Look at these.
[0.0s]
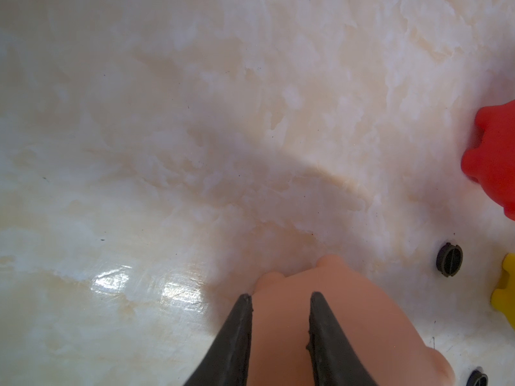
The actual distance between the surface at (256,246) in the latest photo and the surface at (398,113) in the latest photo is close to 165 mm.
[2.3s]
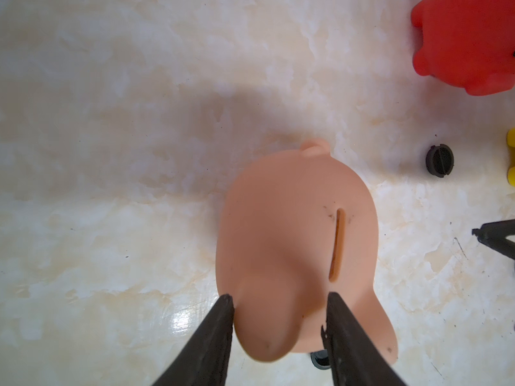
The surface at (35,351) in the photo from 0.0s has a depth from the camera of 137 mm.
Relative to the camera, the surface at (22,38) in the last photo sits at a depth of 159 mm.
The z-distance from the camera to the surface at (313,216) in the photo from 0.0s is 173 mm.
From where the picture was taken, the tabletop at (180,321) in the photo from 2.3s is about 189 mm away.
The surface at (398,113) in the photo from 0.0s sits 181 mm from the camera.
